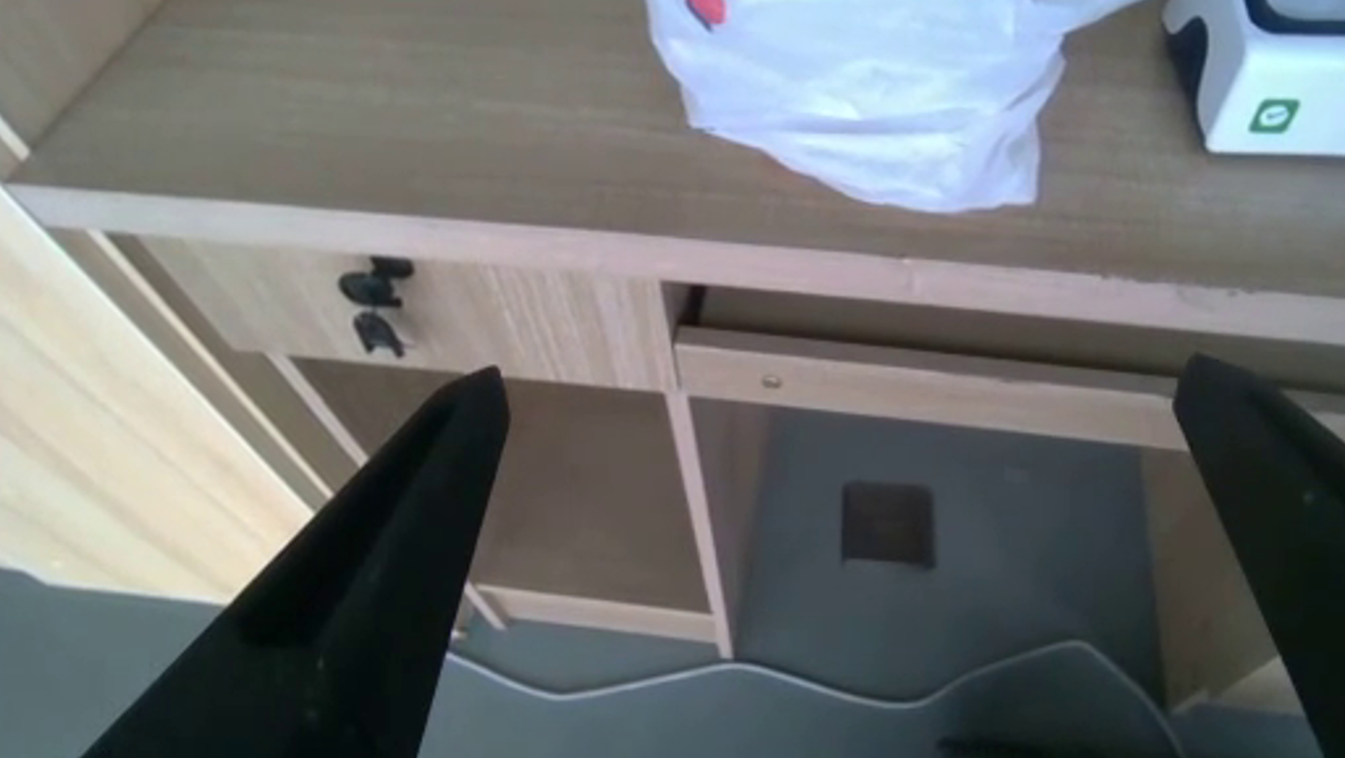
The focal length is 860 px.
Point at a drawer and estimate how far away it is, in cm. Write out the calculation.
Location: (567, 329)
Opposite edges: (185, 292), (670, 337)
Size in pixels = √((670 − 185)² + (337 − 292)²) = 487 px
Real size ≈ 29.6 cm
Depth = focal length × real size / size in pixels = 860 × 29.6 / 487 = 52.3 cm
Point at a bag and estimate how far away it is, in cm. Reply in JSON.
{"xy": [858, 56], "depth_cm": 33.1}
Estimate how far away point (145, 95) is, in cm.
46.3
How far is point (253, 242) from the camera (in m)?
0.435
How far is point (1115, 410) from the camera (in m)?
0.487
